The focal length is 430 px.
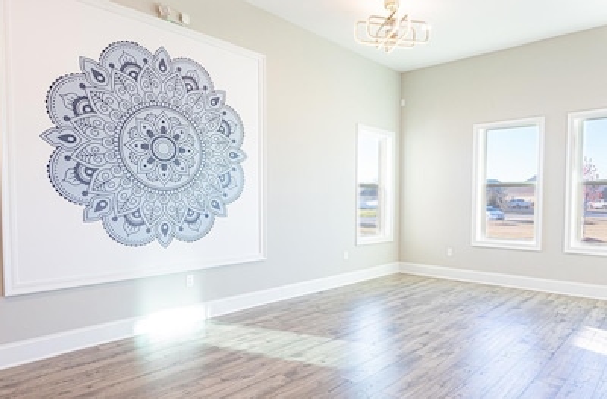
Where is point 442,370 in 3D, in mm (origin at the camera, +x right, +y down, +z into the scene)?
(994, 1226, 2875)

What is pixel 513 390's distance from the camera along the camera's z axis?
2511 millimetres

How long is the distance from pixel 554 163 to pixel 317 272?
344cm

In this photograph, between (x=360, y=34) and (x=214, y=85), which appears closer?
(x=214, y=85)

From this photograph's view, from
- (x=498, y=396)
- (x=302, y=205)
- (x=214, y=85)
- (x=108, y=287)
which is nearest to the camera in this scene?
(x=498, y=396)

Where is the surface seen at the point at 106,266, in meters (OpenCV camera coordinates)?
(-1.64, 0.59, 3.82)

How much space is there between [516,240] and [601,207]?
1157 millimetres

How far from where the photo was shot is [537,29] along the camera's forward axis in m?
5.23

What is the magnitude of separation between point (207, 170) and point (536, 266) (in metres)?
4.40

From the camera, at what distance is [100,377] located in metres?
3.03

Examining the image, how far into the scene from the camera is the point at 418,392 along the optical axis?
101 inches

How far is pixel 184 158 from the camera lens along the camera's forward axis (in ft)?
14.2

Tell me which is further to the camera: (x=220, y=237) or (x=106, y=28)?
(x=220, y=237)

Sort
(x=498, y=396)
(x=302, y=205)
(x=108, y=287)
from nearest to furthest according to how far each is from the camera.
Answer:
1. (x=498, y=396)
2. (x=108, y=287)
3. (x=302, y=205)

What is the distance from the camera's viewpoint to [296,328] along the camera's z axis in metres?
4.03

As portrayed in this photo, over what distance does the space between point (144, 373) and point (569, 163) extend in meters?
5.33

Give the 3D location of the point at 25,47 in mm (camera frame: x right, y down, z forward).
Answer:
(-1978, -1067, 3502)

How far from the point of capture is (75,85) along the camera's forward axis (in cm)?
370

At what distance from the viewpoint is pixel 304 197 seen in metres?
5.54

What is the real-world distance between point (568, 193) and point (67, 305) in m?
5.64

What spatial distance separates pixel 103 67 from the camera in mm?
3862

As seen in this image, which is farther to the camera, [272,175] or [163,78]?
[272,175]

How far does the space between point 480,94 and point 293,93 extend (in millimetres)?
2775
